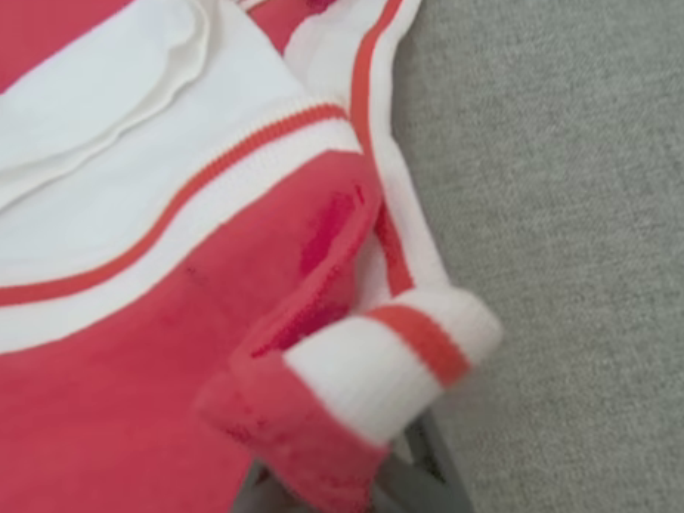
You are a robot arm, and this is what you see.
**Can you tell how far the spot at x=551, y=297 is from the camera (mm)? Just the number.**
151

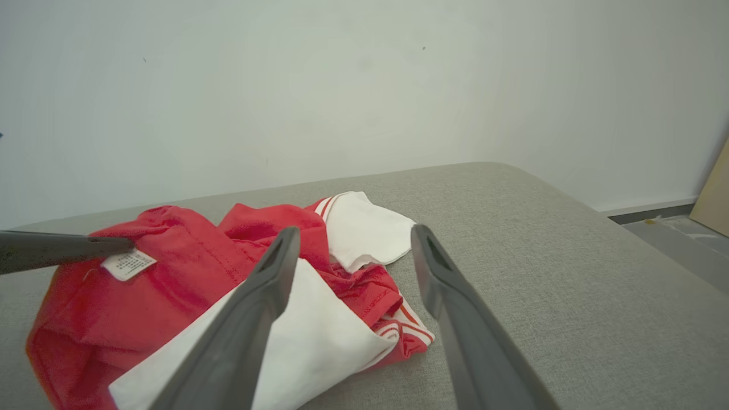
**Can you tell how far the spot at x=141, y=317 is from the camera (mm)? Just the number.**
192

